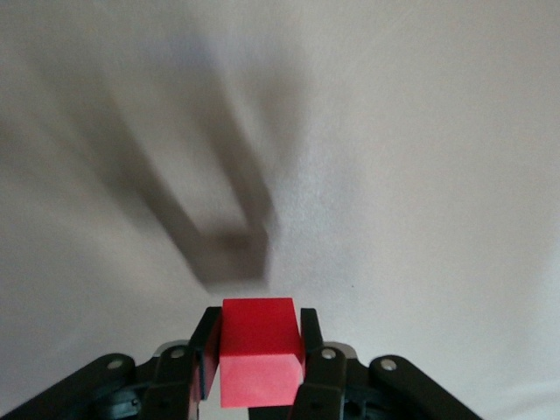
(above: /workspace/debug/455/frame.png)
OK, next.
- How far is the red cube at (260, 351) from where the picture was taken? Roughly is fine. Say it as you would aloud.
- fourteen centimetres
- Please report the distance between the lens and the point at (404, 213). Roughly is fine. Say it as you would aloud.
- nineteen centimetres
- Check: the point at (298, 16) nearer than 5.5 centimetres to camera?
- no
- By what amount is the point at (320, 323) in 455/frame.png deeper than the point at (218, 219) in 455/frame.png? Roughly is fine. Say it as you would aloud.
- six centimetres
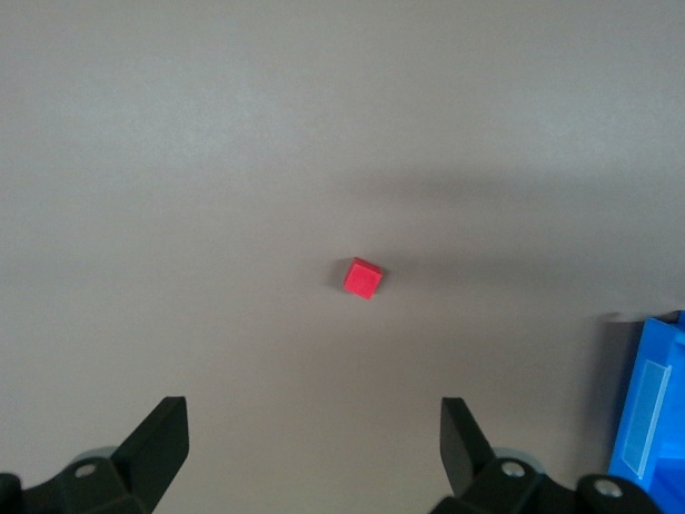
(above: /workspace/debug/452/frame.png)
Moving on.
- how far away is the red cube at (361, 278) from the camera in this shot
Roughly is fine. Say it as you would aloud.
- fifty-two centimetres
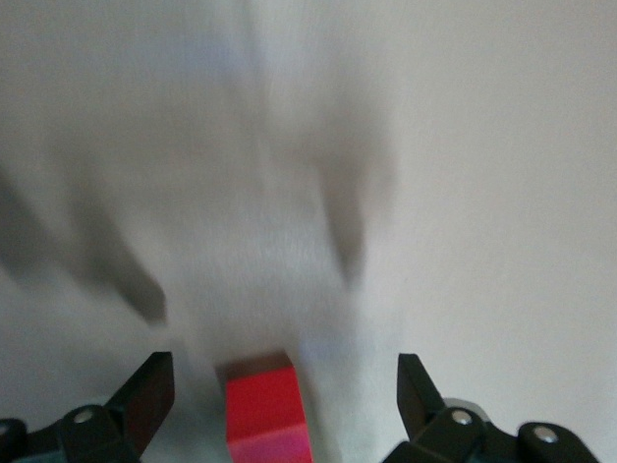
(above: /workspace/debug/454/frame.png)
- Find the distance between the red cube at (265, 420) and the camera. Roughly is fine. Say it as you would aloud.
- sixteen centimetres
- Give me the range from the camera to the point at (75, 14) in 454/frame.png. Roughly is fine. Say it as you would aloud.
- eleven centimetres
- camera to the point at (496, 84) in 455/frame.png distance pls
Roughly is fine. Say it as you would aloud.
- fifteen centimetres
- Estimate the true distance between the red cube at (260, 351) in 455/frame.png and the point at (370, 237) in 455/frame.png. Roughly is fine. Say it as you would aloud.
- nine centimetres
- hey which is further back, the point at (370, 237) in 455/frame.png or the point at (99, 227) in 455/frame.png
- the point at (370, 237) in 455/frame.png
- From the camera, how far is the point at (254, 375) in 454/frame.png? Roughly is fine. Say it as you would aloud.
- nineteen centimetres
